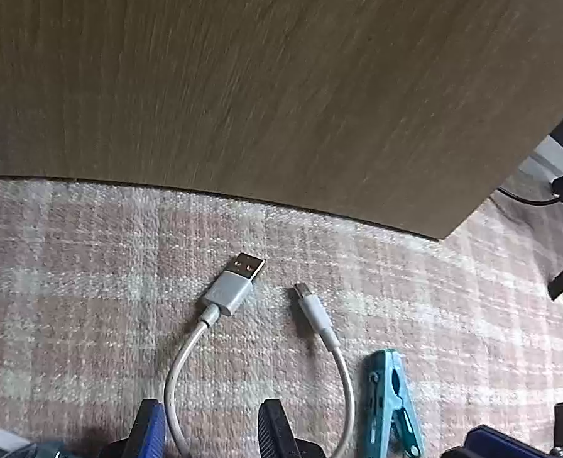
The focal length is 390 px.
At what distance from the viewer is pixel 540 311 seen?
301 millimetres

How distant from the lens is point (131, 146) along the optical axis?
163 mm

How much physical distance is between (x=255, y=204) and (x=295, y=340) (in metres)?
0.076

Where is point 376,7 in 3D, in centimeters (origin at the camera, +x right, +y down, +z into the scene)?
(3.6, -8.0, 12.0)

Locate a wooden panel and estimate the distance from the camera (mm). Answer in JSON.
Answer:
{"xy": [219, 40], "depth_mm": 127}

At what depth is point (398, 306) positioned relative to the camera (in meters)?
0.226

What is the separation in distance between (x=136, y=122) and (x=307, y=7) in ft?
0.275

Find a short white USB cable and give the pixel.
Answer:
(171, 387)

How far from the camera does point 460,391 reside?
22.4 centimetres

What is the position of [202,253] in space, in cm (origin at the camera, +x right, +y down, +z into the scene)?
(-3.9, 1.2, 18.9)

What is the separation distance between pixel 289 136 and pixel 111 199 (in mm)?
92

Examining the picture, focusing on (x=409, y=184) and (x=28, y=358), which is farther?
(x=409, y=184)

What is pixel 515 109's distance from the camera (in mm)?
159

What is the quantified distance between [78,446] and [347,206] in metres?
0.186

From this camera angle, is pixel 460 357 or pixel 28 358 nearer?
pixel 28 358

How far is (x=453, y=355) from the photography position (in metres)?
0.232

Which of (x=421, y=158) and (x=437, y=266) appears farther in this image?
(x=437, y=266)

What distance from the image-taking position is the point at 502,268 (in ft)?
0.958

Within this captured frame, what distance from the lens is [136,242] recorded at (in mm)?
177

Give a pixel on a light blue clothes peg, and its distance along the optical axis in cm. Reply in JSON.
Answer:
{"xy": [392, 411], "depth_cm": 18.1}
